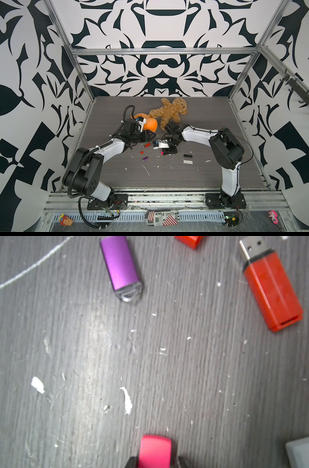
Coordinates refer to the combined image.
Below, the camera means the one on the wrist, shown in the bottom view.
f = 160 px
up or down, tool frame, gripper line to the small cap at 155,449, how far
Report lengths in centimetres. Up by 1.3 centimeters.
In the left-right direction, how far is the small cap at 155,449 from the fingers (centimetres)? Left by 0.3 centimeters.
